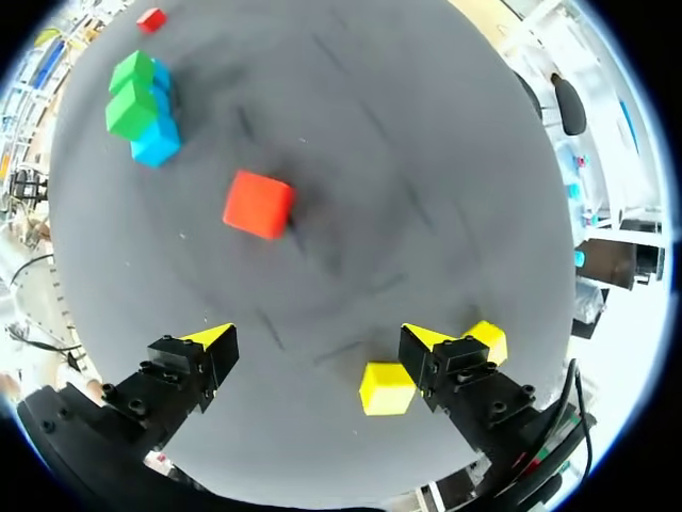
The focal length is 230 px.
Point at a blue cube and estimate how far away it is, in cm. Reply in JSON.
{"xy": [160, 143], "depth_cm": 11.6}
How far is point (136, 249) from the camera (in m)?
0.145
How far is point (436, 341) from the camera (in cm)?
7.7
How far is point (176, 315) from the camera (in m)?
0.151
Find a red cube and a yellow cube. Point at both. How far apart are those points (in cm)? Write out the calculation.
Red cube: at (259, 200), depth ≈ 11.3 cm
Yellow cube: at (387, 388), depth ≈ 12.5 cm
Gap in the image plane ≈ 14.1 cm
Depth gap = 12.5 − 11.3 = 1.2 cm
Straight-line distance = √(gap in the image plane² + depth gap²) = √(14.1² + 1.2²) = 14.2 cm
